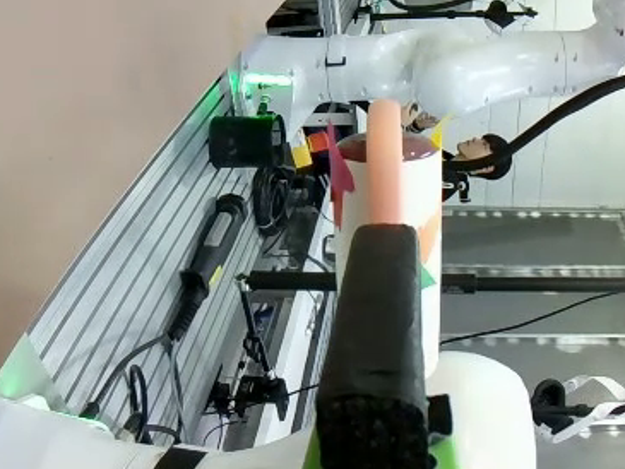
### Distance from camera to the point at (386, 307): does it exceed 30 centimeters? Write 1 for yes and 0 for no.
0

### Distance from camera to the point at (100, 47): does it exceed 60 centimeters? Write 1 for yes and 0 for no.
0

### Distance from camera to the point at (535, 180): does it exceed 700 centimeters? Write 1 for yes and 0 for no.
0

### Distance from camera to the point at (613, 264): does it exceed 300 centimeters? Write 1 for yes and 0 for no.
1

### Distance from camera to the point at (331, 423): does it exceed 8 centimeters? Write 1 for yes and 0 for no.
1

